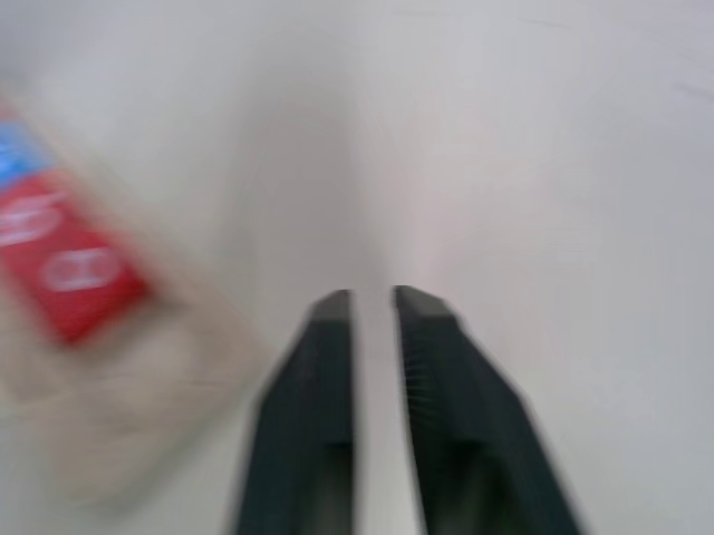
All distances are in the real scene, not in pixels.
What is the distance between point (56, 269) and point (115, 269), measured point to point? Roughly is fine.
21 millimetres
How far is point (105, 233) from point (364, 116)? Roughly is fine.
114 millimetres
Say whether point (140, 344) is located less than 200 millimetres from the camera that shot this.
yes
